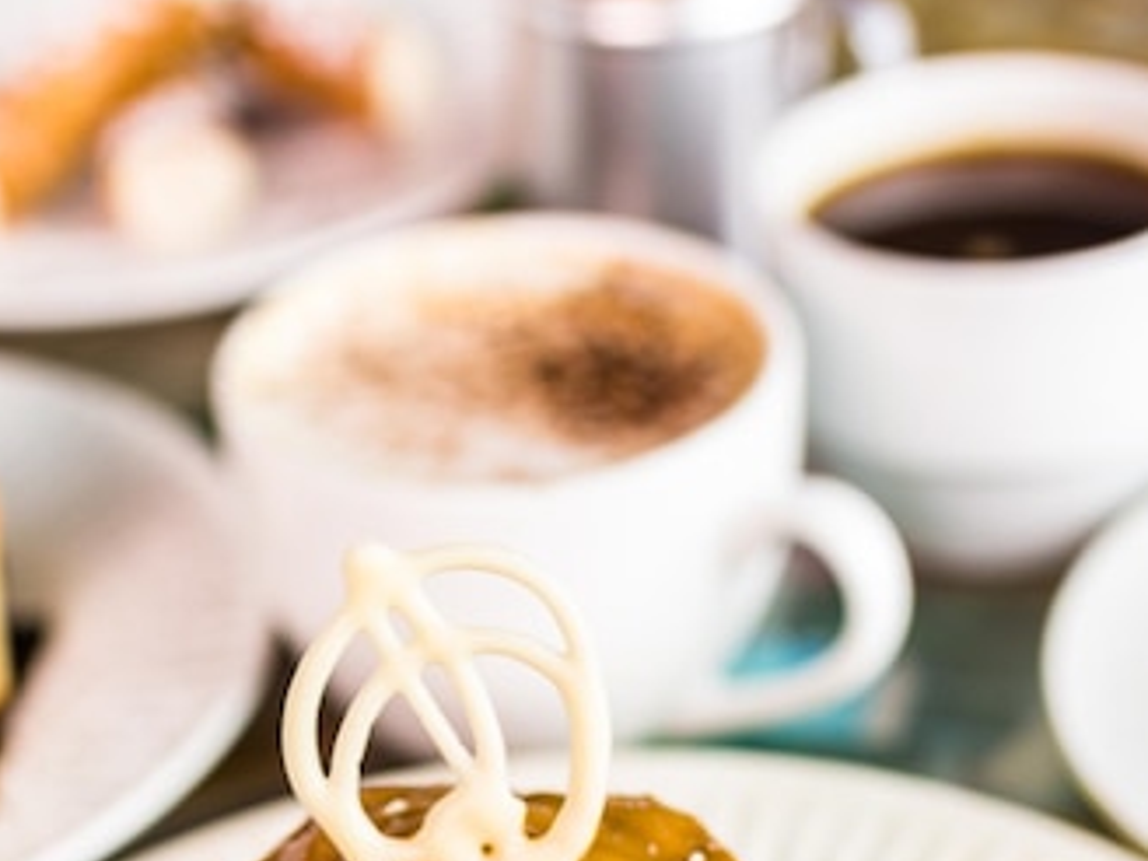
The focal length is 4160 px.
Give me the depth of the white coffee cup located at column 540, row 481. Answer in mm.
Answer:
705
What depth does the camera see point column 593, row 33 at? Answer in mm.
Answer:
815
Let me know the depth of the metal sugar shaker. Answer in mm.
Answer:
813
